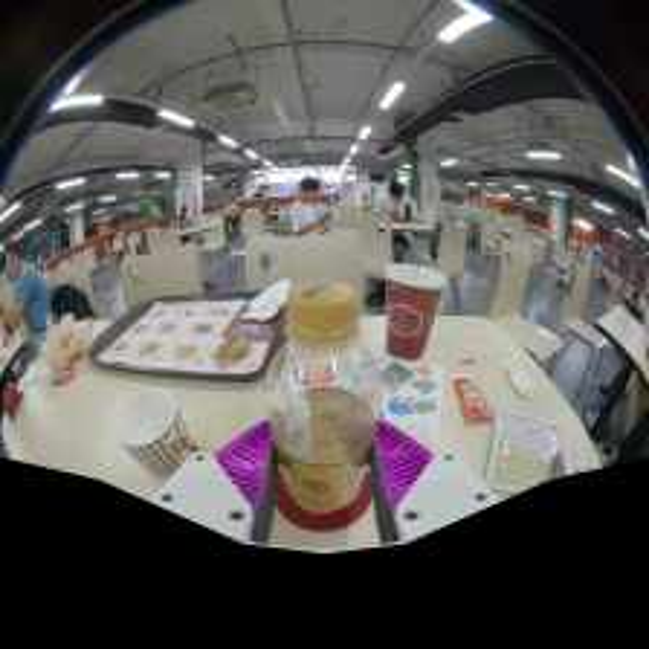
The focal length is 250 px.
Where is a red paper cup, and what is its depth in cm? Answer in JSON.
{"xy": [415, 308], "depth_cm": 32.0}
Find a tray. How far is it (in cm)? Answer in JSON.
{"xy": [186, 337], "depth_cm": 40.0}
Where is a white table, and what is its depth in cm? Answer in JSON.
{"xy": [204, 407], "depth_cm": 27.3}
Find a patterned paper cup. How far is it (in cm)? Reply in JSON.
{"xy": [155, 438], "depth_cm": 15.8}
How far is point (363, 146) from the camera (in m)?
6.160
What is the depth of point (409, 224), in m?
2.166
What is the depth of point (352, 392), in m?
0.091
